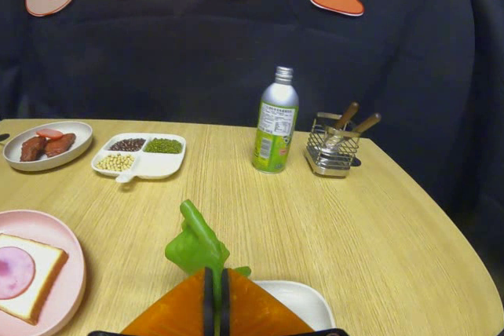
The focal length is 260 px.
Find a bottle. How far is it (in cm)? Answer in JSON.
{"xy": [275, 121], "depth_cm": 41.5}
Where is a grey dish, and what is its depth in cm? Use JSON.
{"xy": [47, 145], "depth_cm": 47.1}
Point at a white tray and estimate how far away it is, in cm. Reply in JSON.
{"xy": [305, 301], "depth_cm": 20.8}
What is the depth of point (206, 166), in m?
0.492
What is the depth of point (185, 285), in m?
0.120
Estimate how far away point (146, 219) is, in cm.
34.3
